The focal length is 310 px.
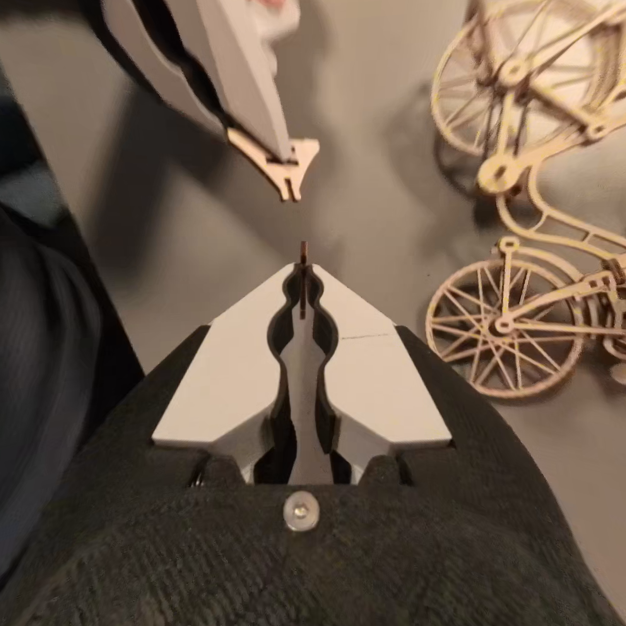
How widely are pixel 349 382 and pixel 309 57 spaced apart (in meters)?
0.20

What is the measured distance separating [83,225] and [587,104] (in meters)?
0.27

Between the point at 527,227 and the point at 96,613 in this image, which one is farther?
the point at 527,227

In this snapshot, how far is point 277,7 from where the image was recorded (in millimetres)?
117

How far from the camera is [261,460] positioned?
17.3 centimetres

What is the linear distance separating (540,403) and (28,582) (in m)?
0.19

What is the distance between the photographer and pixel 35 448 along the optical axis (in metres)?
0.21

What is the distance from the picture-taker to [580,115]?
0.13 m

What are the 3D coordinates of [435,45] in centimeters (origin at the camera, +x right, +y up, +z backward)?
(7.0, 15.4, -17.1)

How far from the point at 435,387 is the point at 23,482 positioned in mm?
264

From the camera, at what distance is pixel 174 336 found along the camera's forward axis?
7.11 inches

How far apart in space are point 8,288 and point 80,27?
0.589ft

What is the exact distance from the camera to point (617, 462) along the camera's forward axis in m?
0.16

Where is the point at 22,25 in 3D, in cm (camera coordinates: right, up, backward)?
(-19.6, 19.4, -19.2)

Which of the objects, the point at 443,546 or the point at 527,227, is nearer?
the point at 443,546

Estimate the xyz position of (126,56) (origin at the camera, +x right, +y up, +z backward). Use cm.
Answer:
(-8.4, 11.5, -13.0)

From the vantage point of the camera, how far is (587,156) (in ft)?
0.54

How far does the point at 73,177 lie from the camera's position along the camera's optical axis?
188 mm

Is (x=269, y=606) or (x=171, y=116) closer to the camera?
(x=269, y=606)

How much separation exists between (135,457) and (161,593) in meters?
0.03

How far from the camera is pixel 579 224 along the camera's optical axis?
0.456ft
